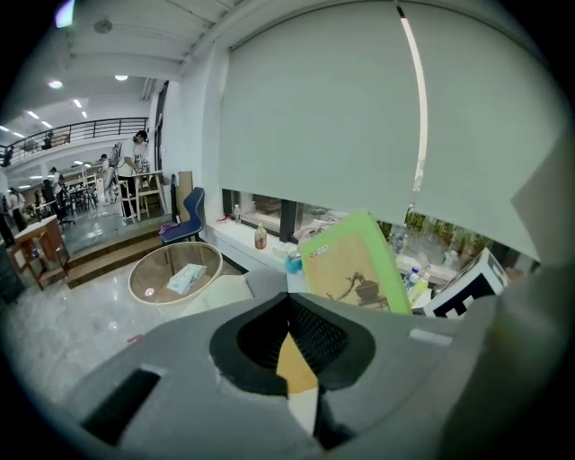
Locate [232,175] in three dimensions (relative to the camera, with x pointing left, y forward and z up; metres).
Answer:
(0.575, 1.307, 0.532)

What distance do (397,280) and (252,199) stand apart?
5.653ft

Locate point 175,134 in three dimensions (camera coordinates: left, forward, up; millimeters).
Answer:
(1806, 1560, 1495)

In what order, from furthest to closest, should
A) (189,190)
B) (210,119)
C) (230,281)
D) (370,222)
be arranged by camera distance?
(189,190), (210,119), (230,281), (370,222)

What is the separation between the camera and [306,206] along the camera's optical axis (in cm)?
120.0

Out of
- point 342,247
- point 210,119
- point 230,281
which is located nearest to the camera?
point 342,247

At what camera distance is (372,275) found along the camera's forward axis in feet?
0.543

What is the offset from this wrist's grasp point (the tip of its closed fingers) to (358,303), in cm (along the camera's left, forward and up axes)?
(-9.8, 6.3, -6.1)

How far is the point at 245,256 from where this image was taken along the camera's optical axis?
118.3 centimetres

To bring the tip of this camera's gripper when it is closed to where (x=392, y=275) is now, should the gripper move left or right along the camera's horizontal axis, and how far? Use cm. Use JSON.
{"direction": "right", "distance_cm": 12.9}

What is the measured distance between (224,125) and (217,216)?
1.074 meters

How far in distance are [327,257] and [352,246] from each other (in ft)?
0.168

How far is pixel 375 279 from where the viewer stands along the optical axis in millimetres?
161

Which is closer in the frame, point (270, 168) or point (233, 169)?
point (270, 168)

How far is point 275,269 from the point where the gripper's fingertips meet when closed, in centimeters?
76.2

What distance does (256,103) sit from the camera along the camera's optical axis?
91.9 centimetres

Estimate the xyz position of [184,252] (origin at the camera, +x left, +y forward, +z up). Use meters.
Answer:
(0.779, 0.876, -0.192)

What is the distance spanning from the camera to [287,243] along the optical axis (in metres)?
1.158

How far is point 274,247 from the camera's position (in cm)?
101.5

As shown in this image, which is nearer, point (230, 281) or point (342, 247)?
point (342, 247)

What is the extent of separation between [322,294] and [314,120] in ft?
3.144

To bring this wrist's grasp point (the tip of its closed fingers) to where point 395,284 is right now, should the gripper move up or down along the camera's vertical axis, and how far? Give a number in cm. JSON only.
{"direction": "down", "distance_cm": 2.2}

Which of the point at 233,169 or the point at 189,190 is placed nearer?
the point at 233,169

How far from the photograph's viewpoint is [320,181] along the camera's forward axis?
84.2 cm

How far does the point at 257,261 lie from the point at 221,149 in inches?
50.25

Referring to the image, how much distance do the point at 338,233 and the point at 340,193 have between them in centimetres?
65.7

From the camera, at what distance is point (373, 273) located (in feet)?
0.541
